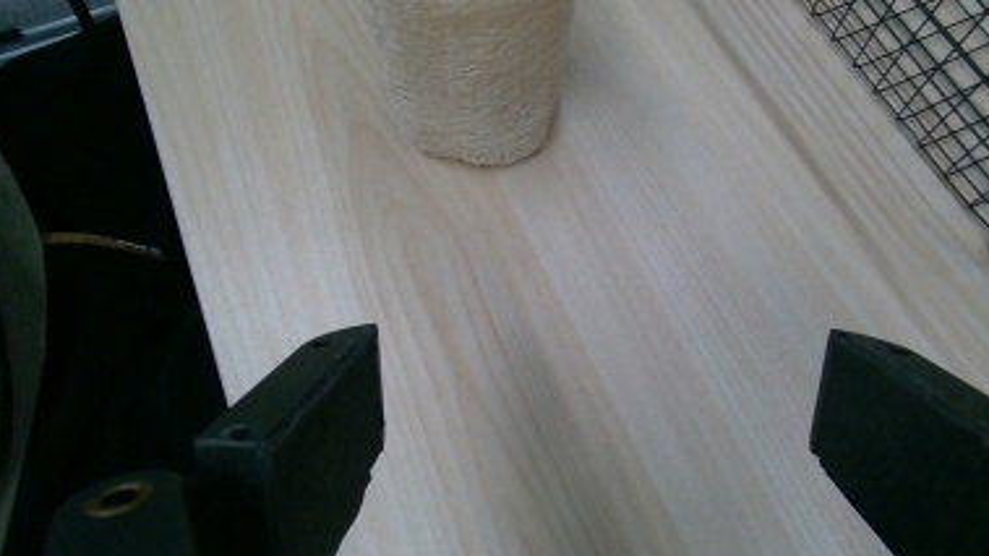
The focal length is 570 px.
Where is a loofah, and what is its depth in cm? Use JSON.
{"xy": [471, 53], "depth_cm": 15.3}
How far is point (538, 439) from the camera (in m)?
0.168
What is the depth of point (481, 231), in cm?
19.1
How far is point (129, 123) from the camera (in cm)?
32.9
